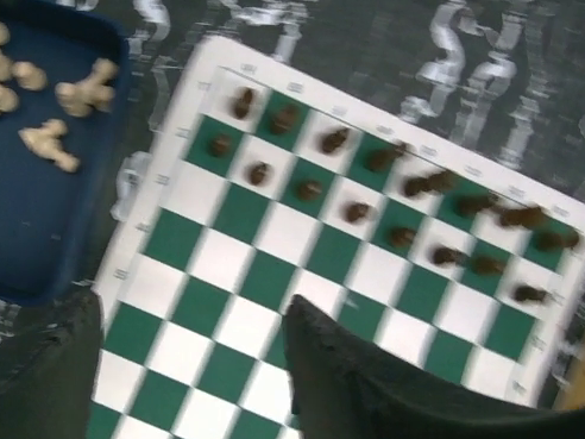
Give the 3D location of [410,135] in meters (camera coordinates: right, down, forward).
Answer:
(0.085, -0.062, 0.405)

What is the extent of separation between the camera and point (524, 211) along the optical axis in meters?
0.403

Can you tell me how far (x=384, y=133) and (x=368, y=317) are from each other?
13.6 cm

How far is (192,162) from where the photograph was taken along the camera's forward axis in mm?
367

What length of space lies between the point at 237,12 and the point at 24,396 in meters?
0.357

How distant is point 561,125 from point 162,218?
312 millimetres

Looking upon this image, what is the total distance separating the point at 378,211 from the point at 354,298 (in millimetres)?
66

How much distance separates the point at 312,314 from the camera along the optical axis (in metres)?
0.128

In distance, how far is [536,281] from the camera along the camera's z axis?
1.384ft

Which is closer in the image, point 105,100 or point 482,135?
point 105,100

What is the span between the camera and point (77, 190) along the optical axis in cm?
34.5

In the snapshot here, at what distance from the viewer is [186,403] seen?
358 mm

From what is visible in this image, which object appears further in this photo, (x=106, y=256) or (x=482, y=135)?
(x=482, y=135)

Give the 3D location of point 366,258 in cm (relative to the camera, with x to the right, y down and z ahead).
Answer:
(5.2, 2.9, 39.3)

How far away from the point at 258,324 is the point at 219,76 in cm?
18.2

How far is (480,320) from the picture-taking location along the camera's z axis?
1.348 ft

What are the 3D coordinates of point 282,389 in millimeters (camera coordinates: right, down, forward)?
(-8, 124, 374)

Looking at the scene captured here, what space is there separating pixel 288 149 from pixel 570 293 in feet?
0.791

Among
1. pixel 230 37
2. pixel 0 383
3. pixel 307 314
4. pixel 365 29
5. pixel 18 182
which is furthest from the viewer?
pixel 365 29

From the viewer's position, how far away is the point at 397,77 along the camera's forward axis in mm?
407

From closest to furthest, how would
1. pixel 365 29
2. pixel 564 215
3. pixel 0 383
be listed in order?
pixel 0 383 < pixel 365 29 < pixel 564 215

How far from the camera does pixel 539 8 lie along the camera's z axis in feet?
1.430

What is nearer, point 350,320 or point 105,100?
point 105,100
